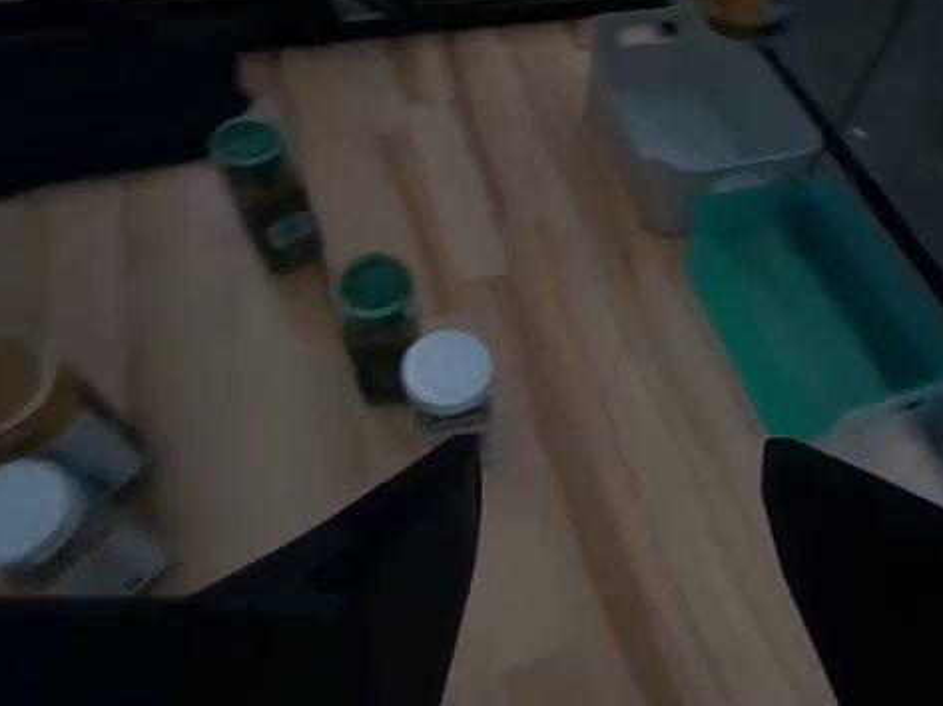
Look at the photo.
- The gripper needs to line up with the white-topped jar @ <40, 533>; what side-to-side move does that take, in centimeters?
- 23.4 centimetres left
- Should the TCP slide left or right to align with the green-topped jar @ <250, 148>?
- Left
- How far is the lid @ <449, 367> laterally from where the fingertips are, in centimeters?
- 7.3 centimetres left
- How far ahead, along the approach direction, is the green-topped jar @ <250, 148> from the gripper fingers, in centimeters?
- 32.1 centimetres
